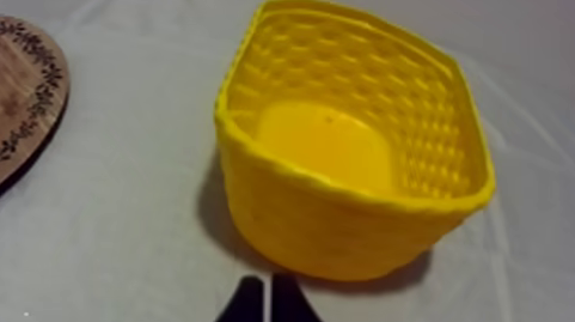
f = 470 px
**Question:** How far back from the lens is the basket seen at <326, 226> in m?
**Answer:** 0.249 m

**Question:** camera to point <34, 140> distance pls
In m, please.
**Answer:** 0.321 m

**Question:** Give me the range from the camera to point <439, 16>. In m, please.
**Answer:** 0.603 m

**Question:** Of the two, point <22, 46> and point <512, 68>, which is closest to the camera?
**Answer:** point <22, 46>

